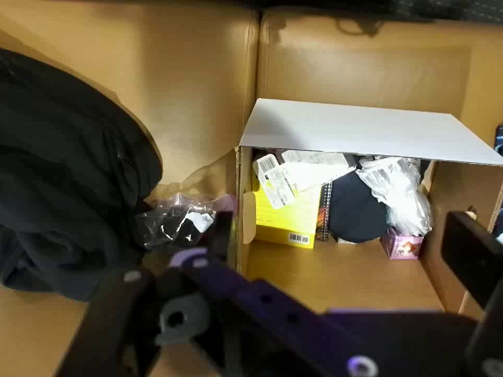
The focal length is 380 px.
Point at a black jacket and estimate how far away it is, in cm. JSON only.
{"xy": [36, 163], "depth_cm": 63.6}
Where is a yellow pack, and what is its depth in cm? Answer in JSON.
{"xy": [291, 215], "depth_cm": 81.5}
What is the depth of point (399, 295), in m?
0.735
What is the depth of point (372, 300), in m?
0.722
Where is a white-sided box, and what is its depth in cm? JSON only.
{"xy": [372, 128], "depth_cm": 65.4}
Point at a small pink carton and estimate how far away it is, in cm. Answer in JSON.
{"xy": [402, 245], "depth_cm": 81.2}
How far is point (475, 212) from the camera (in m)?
0.615
